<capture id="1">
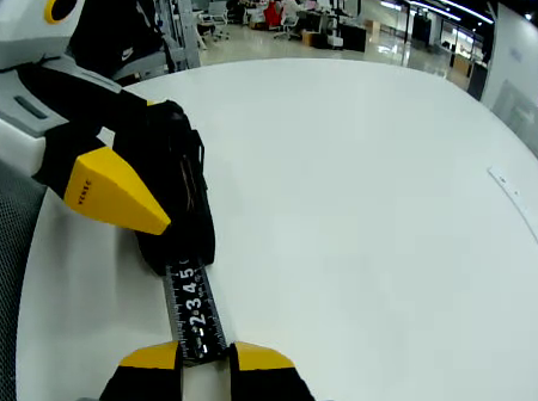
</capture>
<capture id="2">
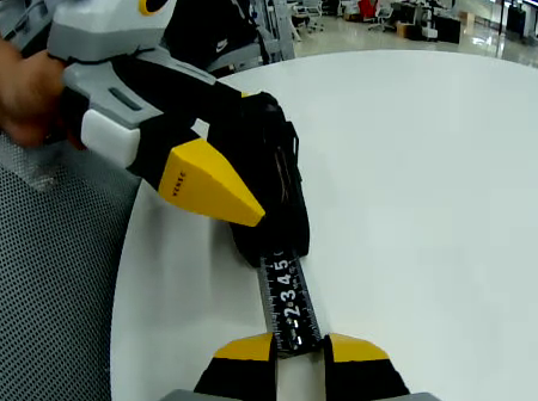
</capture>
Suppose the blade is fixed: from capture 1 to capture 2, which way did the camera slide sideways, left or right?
Left.

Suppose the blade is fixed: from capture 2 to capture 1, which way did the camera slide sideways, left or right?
Right.

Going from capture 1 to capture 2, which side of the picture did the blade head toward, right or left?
Right.

